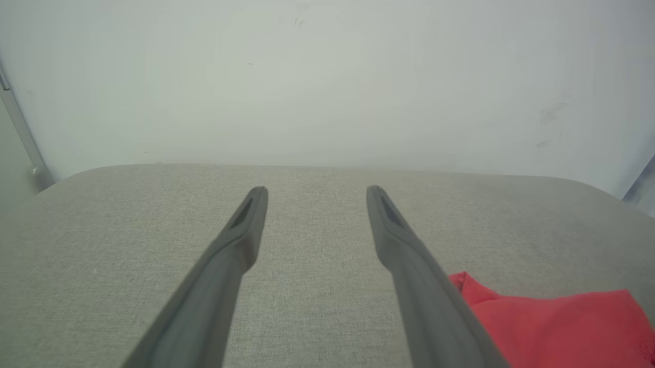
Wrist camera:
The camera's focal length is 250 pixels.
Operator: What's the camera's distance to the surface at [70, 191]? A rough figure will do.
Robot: around 35 cm
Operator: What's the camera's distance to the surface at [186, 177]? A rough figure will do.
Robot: around 40 cm
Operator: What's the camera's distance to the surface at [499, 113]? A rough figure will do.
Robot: around 69 cm
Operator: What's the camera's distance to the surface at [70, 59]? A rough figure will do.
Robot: around 52 cm
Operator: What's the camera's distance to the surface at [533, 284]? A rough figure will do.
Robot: around 26 cm
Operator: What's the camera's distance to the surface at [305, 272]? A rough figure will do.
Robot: around 25 cm
